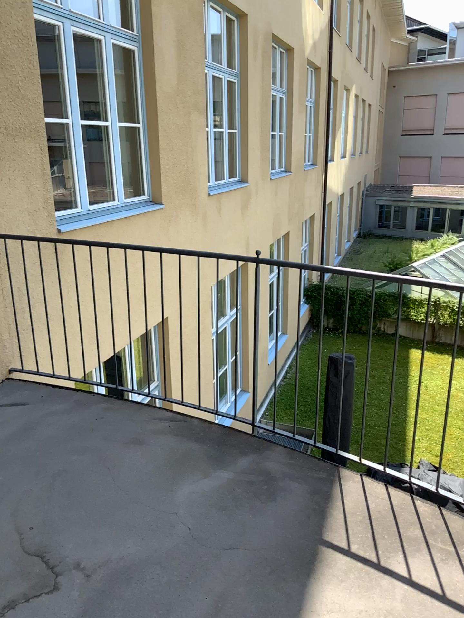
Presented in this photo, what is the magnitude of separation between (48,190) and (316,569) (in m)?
3.12

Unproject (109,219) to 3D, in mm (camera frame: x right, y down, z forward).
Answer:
(-1111, -751, 4680)

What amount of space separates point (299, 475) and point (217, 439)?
0.53 meters

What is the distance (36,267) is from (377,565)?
3.05 metres

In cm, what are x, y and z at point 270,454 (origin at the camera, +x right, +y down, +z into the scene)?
(21, 80, 272)

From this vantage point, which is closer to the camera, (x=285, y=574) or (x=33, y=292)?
(x=285, y=574)

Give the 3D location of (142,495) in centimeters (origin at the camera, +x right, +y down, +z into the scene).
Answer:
(-41, 90, 241)

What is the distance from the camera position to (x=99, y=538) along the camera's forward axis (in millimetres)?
2158

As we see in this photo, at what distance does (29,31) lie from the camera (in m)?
3.52

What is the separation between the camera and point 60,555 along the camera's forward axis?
2076 mm

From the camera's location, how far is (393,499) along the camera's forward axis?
2354mm

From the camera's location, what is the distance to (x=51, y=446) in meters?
2.80

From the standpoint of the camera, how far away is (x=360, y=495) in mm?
2389

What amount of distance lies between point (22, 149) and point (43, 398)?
5.64 ft

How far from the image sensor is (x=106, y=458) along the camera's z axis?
106 inches

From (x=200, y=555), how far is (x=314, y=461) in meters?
0.83

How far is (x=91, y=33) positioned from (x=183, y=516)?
392cm

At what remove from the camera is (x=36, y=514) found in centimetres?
230

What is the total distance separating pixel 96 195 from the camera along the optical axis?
4.61 m
